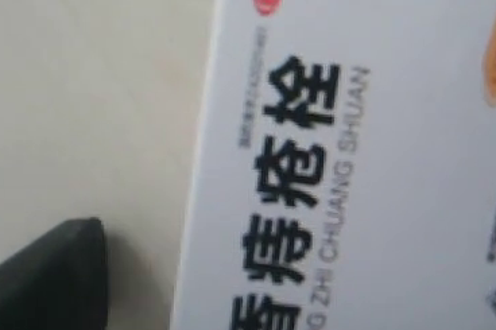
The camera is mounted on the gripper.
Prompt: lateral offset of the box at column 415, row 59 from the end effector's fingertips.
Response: Right: 1.1 centimeters.

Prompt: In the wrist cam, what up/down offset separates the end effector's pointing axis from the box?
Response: Up: 4.4 centimeters.

